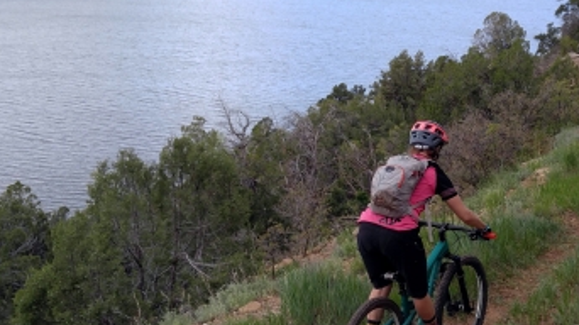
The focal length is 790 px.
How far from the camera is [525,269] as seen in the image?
7146 millimetres

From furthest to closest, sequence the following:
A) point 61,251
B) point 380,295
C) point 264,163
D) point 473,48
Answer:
point 473,48 > point 264,163 > point 61,251 > point 380,295

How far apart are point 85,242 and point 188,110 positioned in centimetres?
2252

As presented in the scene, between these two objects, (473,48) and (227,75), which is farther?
(227,75)

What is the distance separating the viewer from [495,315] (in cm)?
628

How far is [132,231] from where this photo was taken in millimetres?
19092

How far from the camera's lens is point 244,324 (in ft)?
18.9

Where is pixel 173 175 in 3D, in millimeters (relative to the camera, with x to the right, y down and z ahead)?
(-2775, 337, 20424)

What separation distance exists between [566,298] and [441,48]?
52487 mm

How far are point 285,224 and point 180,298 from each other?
16.5 feet

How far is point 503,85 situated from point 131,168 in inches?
481

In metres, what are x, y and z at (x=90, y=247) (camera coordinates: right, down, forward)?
(-4.19, 1.87, 18.09)

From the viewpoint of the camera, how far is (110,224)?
19.1m

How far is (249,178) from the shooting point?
22.1m

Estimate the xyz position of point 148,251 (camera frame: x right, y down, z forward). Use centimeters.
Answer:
(-317, 207, 1905)

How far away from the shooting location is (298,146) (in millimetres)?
23038

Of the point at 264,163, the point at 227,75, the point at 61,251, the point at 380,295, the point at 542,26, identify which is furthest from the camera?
the point at 542,26

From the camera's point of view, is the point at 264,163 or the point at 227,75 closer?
the point at 264,163

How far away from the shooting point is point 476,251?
284 inches

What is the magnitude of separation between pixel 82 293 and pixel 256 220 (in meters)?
5.56

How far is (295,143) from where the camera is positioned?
2363cm

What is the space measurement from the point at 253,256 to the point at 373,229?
1310 cm

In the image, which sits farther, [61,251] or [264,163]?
[264,163]
